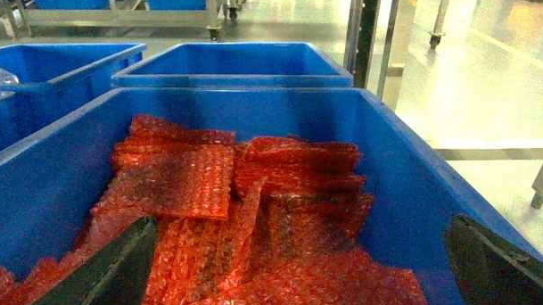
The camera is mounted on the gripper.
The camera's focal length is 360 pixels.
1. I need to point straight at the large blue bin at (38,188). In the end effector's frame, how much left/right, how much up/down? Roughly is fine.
The sideways and vertical offset from the gripper's axis to the large blue bin at (38,188) is 21 centimetres left and 12 centimetres down.
